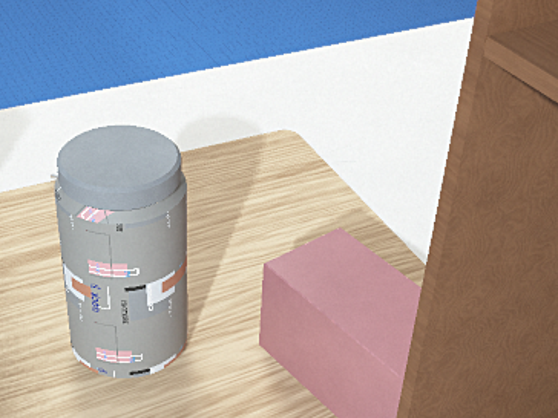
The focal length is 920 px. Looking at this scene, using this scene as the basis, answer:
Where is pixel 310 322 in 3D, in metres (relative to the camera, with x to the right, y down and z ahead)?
(0.018, 0.066, 0.534)

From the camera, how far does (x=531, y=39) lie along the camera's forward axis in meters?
0.34

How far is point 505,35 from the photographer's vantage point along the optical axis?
13.24 inches

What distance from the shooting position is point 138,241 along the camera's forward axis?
498 millimetres

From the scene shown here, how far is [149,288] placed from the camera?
0.52m

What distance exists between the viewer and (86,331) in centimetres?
54.2

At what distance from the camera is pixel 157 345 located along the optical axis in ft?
1.80

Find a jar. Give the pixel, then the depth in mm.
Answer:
(123,248), 498 mm

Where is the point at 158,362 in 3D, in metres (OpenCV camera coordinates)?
(-0.072, 0.092, 0.558)

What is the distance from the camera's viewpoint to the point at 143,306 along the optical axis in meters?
0.53

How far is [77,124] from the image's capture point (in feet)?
2.62
